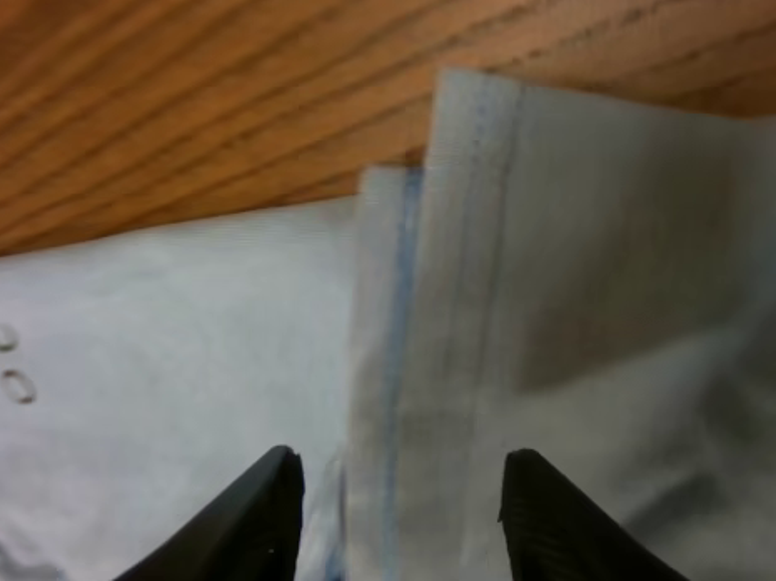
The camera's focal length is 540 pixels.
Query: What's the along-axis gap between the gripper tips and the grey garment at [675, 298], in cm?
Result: Around 3.0 centimeters
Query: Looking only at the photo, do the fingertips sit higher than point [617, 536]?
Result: Yes
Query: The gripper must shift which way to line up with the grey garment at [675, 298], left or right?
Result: Right
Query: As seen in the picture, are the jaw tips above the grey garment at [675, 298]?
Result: No
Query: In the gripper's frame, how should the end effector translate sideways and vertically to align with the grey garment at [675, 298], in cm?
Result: Right: 5.8 centimeters, then up: 2.0 centimeters
